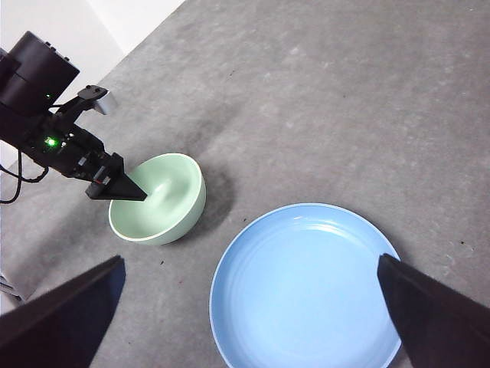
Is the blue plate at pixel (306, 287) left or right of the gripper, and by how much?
5.8 cm right
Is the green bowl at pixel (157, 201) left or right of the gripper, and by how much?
14.0 cm left
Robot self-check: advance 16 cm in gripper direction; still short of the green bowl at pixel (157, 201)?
yes
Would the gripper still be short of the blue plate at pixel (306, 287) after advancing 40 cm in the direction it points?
no
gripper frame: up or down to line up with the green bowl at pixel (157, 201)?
down
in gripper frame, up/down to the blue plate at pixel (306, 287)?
16.2 cm down
